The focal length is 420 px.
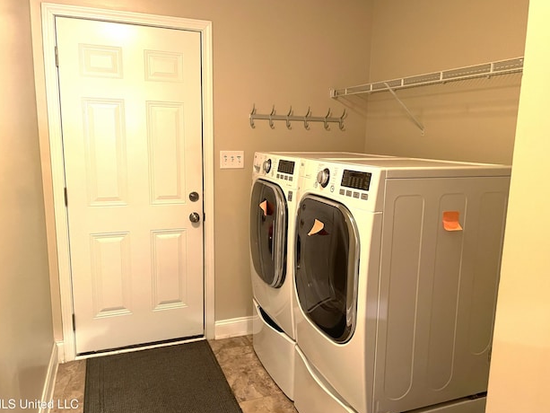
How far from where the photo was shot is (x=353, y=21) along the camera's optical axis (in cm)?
288

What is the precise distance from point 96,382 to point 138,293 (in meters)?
0.56

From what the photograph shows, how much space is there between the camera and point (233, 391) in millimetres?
2339

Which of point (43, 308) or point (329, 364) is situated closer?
point (329, 364)

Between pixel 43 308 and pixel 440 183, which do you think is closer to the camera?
pixel 440 183

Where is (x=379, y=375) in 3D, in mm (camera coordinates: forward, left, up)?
(1541, -383, -622)

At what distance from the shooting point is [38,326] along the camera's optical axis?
2.07m

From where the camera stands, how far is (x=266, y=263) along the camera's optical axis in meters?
2.30

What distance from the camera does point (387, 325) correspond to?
152 cm

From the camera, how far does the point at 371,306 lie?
148 centimetres

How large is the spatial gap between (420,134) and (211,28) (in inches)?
55.9

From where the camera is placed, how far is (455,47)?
87.3 inches

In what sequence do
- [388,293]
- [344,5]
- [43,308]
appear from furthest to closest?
[344,5]
[43,308]
[388,293]

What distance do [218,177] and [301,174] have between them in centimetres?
96

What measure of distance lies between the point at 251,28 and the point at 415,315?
200 cm

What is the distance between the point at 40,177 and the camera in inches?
92.9

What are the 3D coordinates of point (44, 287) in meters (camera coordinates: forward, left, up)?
(2.31, 1.26, -0.45)

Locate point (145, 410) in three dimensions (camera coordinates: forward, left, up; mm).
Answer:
(2153, 662, -1047)

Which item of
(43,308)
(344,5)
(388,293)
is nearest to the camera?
(388,293)

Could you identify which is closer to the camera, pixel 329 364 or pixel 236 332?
pixel 329 364

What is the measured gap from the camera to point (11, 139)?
165 cm

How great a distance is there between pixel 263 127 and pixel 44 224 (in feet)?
4.73

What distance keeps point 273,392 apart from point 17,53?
2.10m
